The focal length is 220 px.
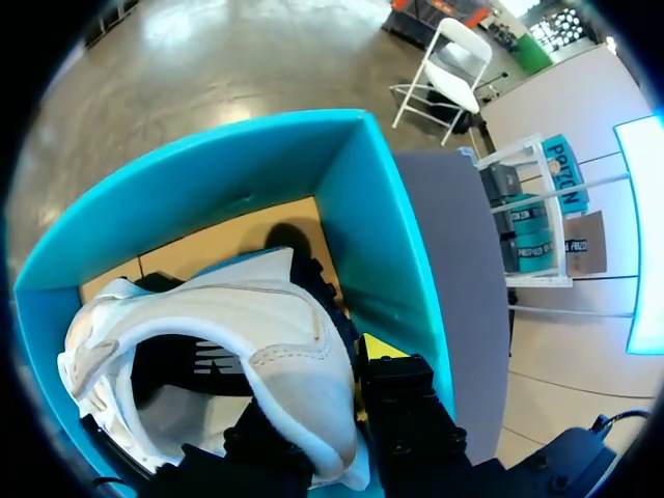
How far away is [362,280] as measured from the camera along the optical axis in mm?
170

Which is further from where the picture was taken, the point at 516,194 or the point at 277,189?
the point at 516,194

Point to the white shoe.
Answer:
(239, 310)

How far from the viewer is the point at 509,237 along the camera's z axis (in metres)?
1.047

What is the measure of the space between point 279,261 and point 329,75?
1.616 m

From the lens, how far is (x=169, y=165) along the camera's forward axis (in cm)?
7.2

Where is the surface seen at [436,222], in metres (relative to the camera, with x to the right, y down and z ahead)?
(0.126, -0.046, 0.289)

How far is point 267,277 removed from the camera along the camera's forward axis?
10.5cm

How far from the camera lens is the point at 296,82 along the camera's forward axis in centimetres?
105.3

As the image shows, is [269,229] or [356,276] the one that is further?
[269,229]

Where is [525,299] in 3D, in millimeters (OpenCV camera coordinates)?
(1436, 355, 1296)

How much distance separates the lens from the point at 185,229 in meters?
0.160

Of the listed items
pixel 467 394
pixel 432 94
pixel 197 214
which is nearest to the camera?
pixel 197 214

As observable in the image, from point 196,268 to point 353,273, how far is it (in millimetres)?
154

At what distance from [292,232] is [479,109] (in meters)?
2.354

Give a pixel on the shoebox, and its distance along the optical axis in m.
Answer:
[374, 208], 0.121 m

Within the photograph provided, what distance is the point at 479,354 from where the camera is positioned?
30.5 cm

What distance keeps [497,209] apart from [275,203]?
128.2 centimetres

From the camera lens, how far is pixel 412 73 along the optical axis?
1.404 metres
